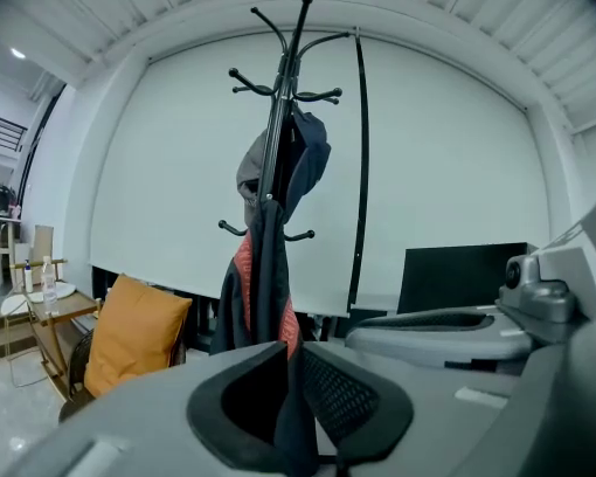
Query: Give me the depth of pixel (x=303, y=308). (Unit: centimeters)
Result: 70.0 centimeters
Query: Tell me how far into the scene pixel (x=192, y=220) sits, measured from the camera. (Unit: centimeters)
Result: 76.3 centimeters
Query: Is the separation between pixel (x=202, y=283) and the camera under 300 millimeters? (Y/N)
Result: N
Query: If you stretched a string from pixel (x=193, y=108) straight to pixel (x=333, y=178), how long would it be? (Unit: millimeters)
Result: 926 millimeters
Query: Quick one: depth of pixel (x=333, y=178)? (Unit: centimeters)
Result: 74.6 centimeters
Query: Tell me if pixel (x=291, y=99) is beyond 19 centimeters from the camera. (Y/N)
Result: Y
